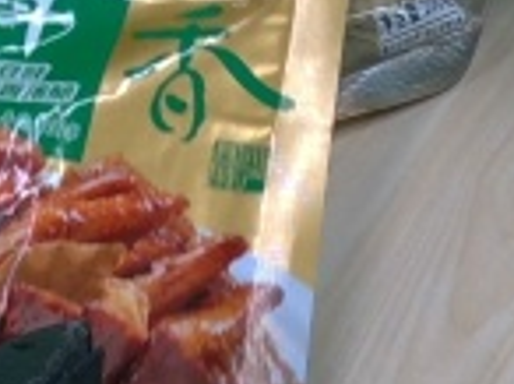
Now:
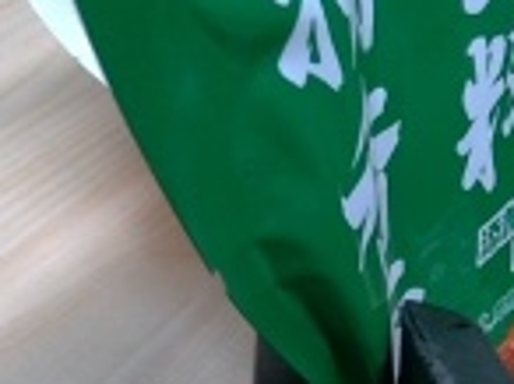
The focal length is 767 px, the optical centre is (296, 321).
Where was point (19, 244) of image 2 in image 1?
out of view
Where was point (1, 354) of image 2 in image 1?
out of view
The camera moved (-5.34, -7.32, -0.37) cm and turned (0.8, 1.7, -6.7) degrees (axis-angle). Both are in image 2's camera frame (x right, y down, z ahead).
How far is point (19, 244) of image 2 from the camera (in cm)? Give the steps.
In image 1: out of view, so can't triangulate
Estimated depth ~ 25.9 cm
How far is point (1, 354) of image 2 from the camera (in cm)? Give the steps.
In image 1: out of view, so can't triangulate
Estimated depth ~ 23.2 cm
